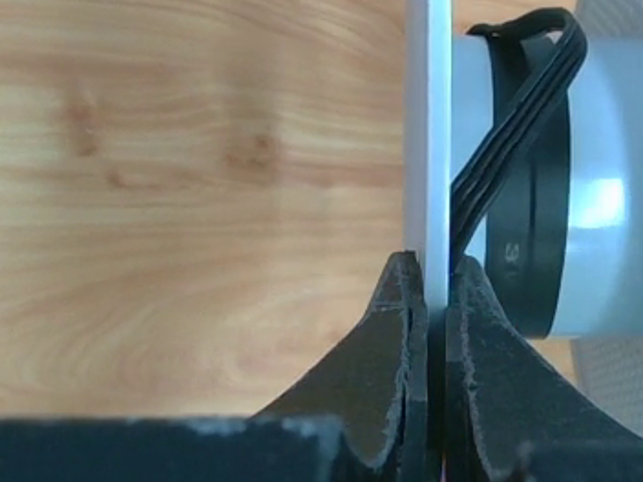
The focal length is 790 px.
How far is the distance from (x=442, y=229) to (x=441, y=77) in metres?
0.022

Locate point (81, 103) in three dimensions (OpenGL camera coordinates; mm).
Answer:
(-116, 69, -405)

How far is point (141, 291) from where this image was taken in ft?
1.363

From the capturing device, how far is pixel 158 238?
0.419m

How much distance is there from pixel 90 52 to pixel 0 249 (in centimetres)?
10.4

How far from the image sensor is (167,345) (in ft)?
1.378

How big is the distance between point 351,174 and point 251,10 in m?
0.108

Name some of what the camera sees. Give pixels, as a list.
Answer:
- thin black cable (516,119)

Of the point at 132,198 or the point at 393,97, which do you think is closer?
the point at 132,198

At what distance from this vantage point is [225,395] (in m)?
0.432

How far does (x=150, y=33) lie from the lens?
1.373ft

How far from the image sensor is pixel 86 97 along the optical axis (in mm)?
406

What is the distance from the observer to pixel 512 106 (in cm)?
15.3

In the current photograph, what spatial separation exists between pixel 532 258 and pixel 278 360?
29.0cm

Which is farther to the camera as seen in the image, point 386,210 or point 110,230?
point 386,210

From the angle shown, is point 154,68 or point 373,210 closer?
point 154,68

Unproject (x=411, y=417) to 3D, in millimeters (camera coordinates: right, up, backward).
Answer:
(9, -17, -76)

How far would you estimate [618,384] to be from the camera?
0.654ft
